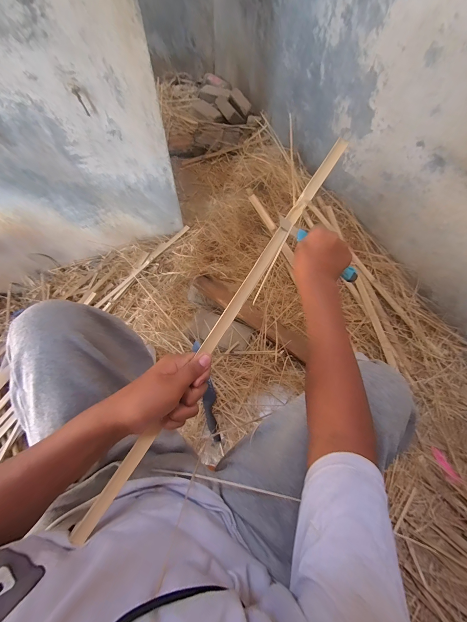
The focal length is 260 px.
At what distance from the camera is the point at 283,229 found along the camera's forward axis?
0.409 metres

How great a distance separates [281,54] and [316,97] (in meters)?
0.300

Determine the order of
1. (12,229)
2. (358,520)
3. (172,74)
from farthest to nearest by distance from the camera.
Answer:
(172,74) > (12,229) > (358,520)

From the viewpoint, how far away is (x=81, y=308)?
428 mm

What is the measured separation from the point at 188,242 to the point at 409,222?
78.0cm

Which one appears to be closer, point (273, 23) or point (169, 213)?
point (169, 213)

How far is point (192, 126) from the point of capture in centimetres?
151.2

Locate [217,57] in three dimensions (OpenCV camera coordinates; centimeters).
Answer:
(-10.0, -160.2, 163.2)

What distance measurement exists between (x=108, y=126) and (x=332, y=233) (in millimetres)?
661

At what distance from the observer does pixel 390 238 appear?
951 mm

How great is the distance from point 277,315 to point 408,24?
2.818 ft

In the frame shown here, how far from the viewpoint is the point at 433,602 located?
0.582 meters

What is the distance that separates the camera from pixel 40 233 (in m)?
0.853

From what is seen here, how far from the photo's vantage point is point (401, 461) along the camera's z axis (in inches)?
28.18

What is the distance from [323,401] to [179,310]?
2.160ft

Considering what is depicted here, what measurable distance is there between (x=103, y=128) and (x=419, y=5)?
2.820 ft

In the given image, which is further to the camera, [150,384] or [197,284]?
[197,284]

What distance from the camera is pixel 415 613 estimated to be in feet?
1.880

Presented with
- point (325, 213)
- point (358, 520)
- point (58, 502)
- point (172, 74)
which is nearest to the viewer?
point (358, 520)

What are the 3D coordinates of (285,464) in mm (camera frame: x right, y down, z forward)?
(76, 224, 376)

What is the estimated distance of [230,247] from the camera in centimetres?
100.0

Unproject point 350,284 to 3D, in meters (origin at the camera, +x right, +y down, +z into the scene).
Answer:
(0.436, -0.098, 0.965)

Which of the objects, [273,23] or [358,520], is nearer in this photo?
[358,520]
